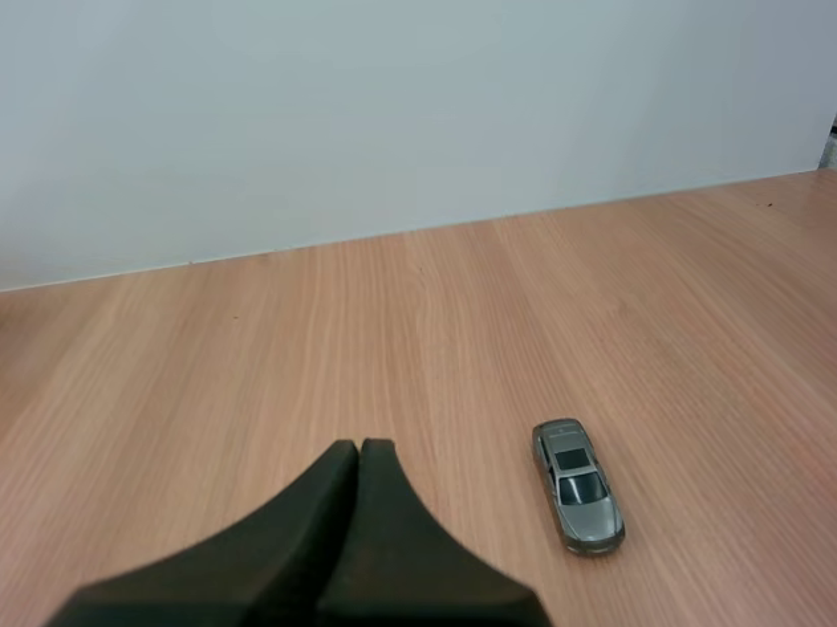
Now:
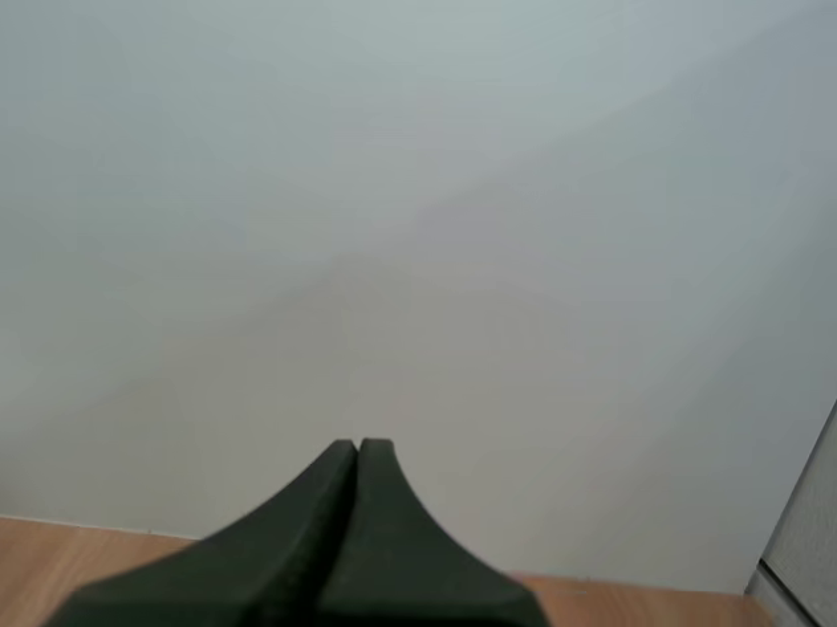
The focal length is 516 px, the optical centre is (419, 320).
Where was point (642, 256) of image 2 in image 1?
out of view
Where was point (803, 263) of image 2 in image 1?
out of view
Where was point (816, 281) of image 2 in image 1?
out of view
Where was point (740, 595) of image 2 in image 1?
[815, 170]
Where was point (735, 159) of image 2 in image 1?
out of view
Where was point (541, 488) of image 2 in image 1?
[571, 90]
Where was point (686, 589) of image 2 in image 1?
[753, 180]
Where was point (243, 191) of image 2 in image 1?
out of view
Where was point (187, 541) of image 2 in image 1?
[228, 261]
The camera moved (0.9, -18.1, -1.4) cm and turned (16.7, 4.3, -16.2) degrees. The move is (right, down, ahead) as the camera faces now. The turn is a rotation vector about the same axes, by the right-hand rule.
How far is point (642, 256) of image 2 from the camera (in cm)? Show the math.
Same point in image 1: out of view, so can't triangulate
Estimated depth ≈ 39.9 cm
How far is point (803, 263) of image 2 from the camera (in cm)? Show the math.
Same point in image 1: out of view, so can't triangulate
Estimated depth ≈ 40.4 cm
